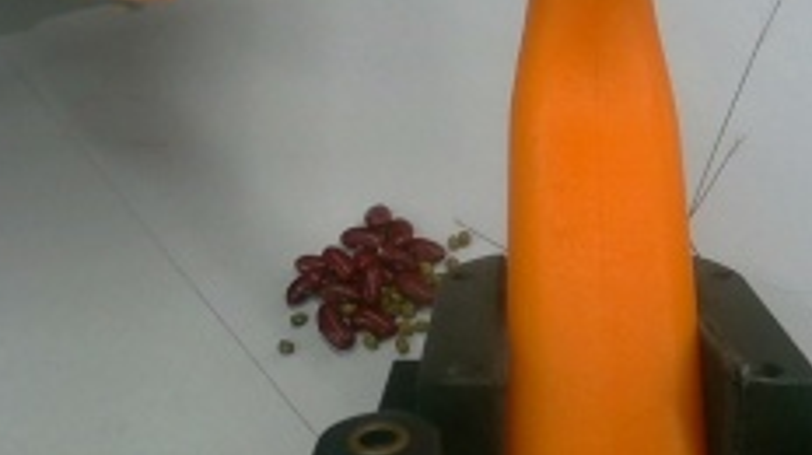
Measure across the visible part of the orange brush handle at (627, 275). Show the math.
Real size ≈ 2.2 cm
Edge pixels: (509, 279), (691, 273)
Size in the image = √((691 - 509)² + (279 - 273)²) = 182 px
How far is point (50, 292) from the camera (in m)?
0.253
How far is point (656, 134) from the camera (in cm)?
10.0
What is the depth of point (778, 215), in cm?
26.2
